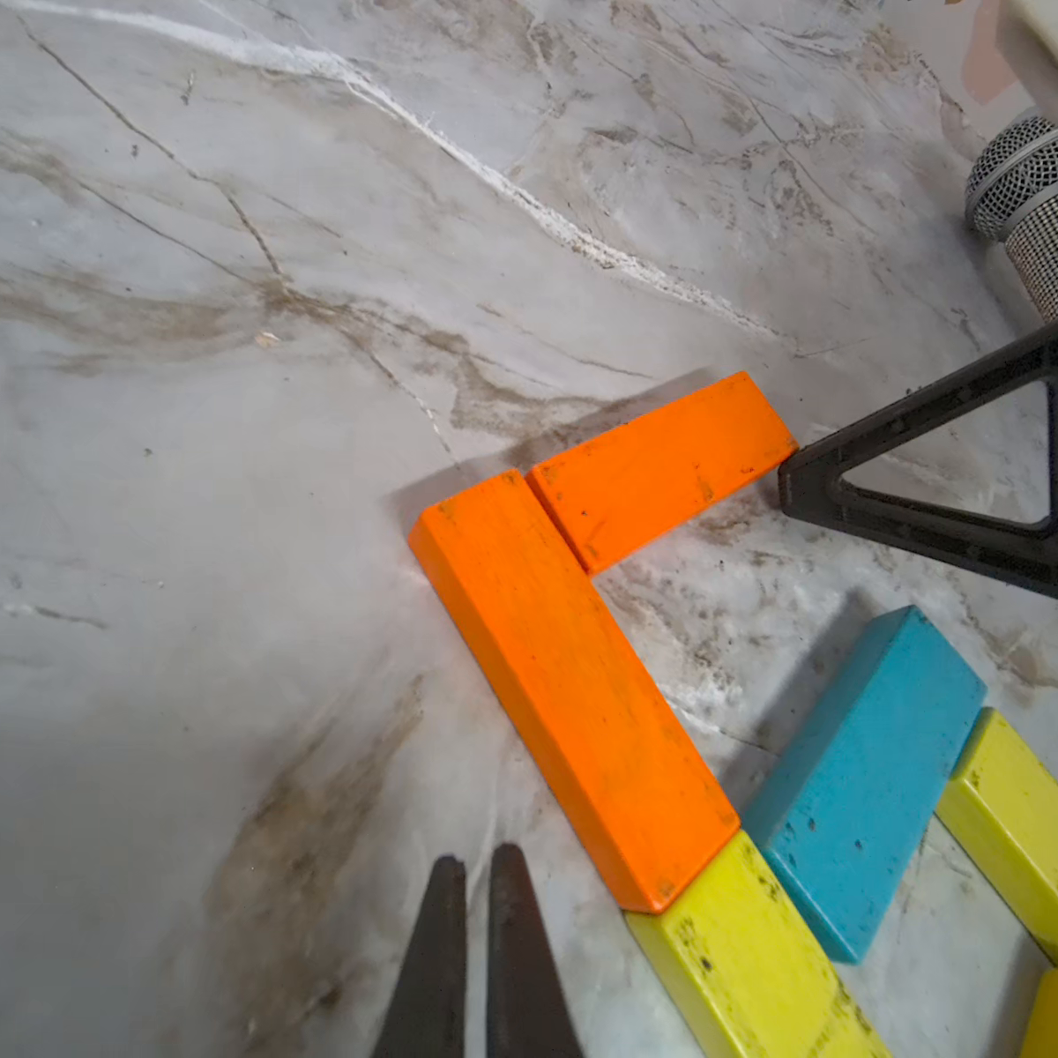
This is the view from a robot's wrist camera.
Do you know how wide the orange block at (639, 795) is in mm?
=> Around 30 mm, I'd say.
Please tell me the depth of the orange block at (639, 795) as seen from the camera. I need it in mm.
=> The depth is 121 mm.
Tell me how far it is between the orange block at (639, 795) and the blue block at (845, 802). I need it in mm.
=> My estimate is 55 mm.
